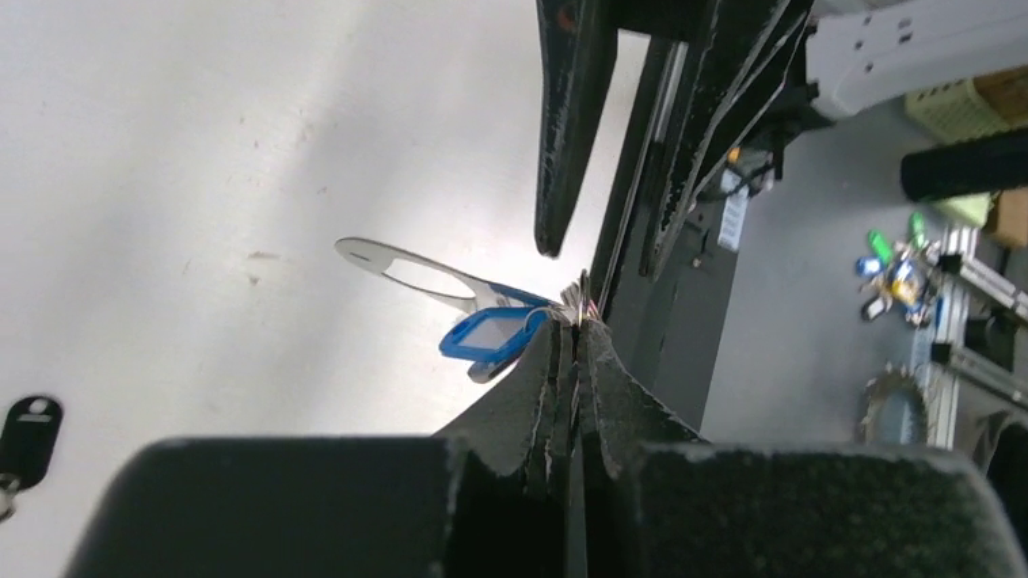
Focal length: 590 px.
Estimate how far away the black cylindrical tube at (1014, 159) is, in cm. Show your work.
Actual span ≈ 6.4 cm
Edge pixels: (1011, 131), (1018, 186)
Span in the image = √((1018 − 1011)² + (186 − 131)²) = 55 px
Depth = focal length × actual span / span in the image = 590 × 6.4 / 55 = 68.7 cm
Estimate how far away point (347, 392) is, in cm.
38.8
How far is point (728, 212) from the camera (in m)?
0.59
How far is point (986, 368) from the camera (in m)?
0.81
